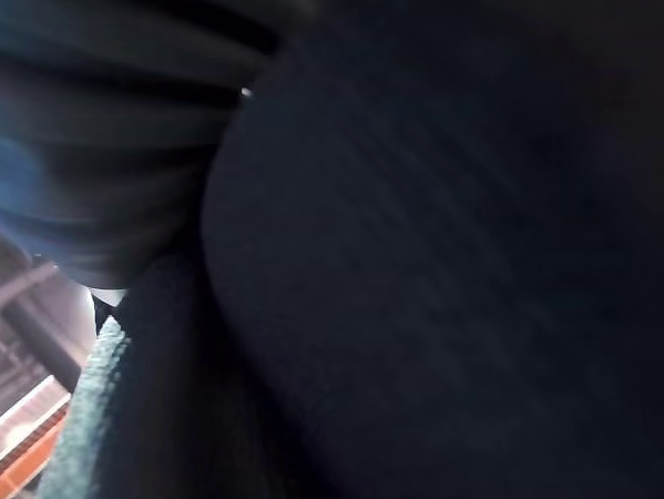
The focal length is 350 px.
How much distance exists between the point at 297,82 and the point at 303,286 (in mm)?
36

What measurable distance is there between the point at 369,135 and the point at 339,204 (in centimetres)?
1.2

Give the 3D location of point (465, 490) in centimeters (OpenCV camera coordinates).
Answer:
(2.1, 3.8, 5.5)

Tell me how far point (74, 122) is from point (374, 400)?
0.066 metres

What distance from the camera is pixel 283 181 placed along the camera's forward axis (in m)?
0.065

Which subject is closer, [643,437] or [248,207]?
[643,437]

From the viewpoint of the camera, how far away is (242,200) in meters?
0.069

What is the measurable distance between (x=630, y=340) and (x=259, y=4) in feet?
0.227

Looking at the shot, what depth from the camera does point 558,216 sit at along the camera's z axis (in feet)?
0.166

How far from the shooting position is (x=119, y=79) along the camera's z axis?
5.2cm

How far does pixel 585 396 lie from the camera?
48 mm

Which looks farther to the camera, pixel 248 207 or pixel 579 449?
pixel 248 207

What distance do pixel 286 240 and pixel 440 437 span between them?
0.139 feet

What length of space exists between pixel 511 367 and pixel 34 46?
0.264 ft

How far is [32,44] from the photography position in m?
0.046

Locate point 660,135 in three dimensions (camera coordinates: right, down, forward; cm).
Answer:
(4.2, -1.4, 4.7)

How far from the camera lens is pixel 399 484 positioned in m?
0.059

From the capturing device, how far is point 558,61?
1.98 inches

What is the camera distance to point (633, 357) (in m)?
0.047

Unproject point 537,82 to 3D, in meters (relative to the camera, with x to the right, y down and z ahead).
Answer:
(0.029, -0.023, 0.052)
